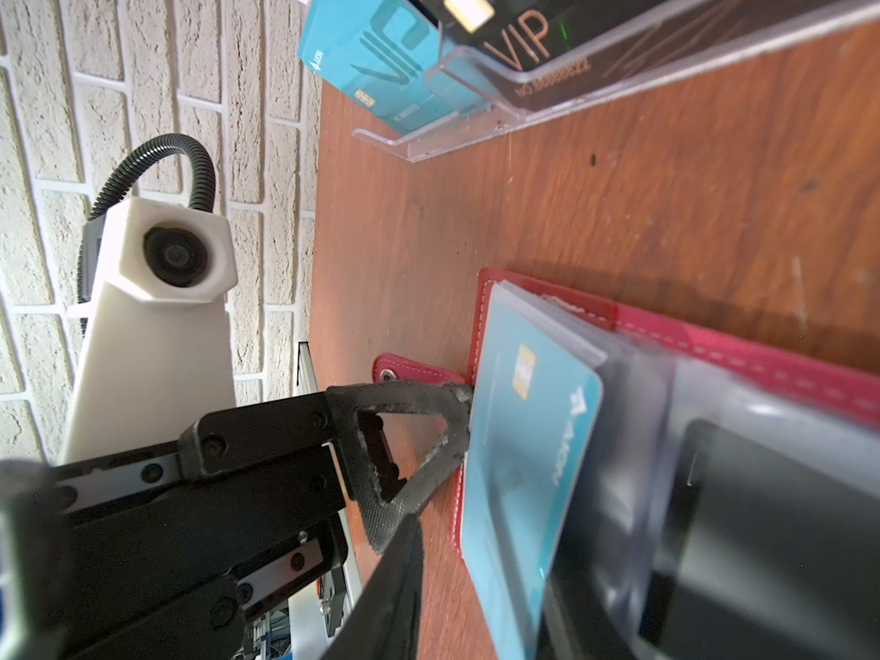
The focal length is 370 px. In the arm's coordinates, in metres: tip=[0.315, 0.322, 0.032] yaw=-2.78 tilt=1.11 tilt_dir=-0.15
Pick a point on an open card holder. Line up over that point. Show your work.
Open card holder: pixel (768, 353)
Where the gripper would land: (495, 525)
Gap right in the image: about 0.055 m
Gap up in the image: about 0.046 m
Image right, in the arm's axes = (cos(yaw), sin(yaw)) = (cos(-2.78), sin(-2.78)) = (-0.935, -0.354)
Image up, in the arm's axes = (-sin(yaw), cos(yaw)) = (0.354, -0.935)
Move = gap right * image right + gap up * image up = 0.055 * (-0.935, -0.354) + 0.046 * (0.354, -0.935) = (-0.035, -0.062) m
New position = tip + move = (0.315, 0.322) + (-0.035, -0.062) = (0.280, 0.260) m
Length of the move = sqrt((-0.035)^2 + (-0.062)^2) = 0.071 m
Lined up before moving (within 0.02 m)? 0.071 >= 0.02, so no
